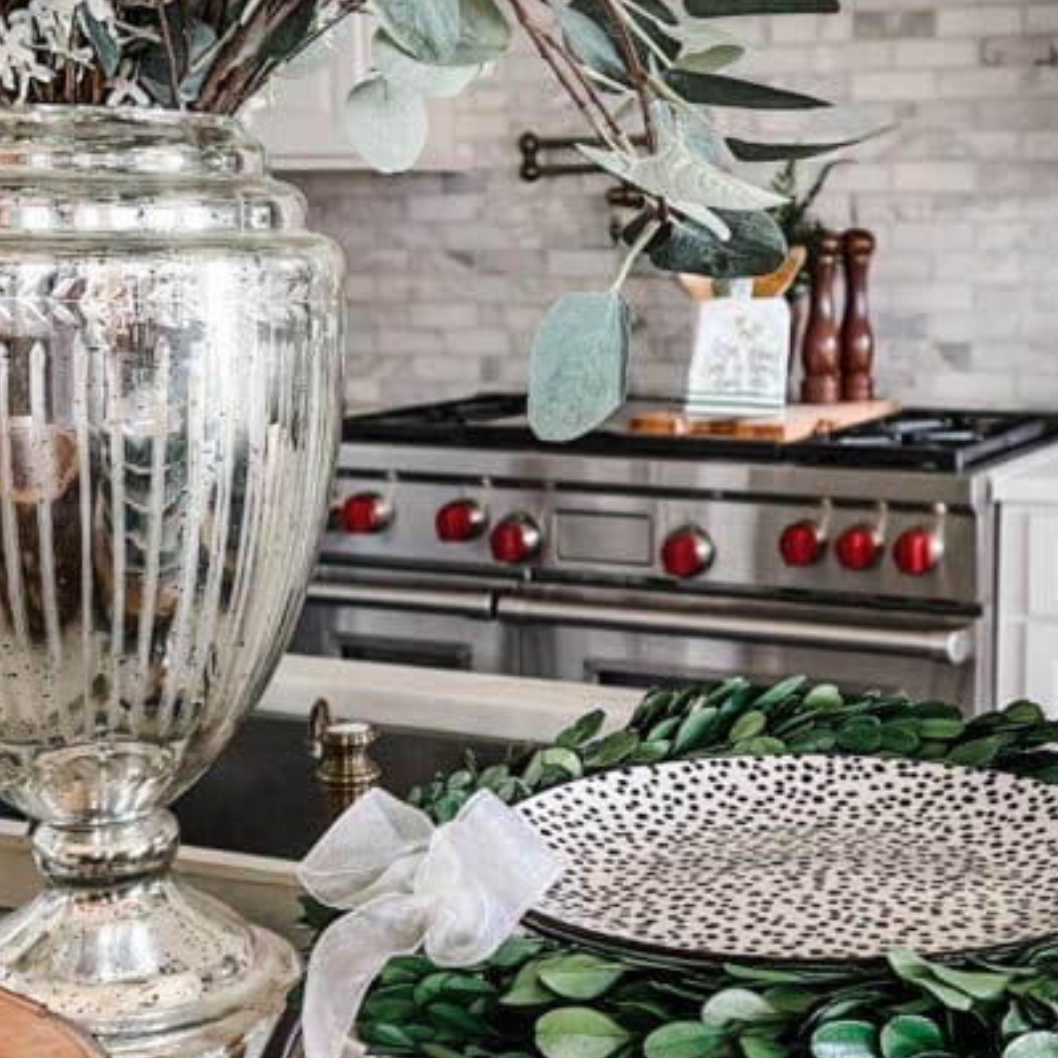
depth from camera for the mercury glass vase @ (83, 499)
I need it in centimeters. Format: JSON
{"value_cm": 100.2}
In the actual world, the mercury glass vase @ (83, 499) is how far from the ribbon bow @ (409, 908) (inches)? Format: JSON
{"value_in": 9.2}
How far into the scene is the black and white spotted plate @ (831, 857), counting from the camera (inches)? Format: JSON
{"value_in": 35.9}
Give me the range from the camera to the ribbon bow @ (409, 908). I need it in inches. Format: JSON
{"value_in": 33.7}
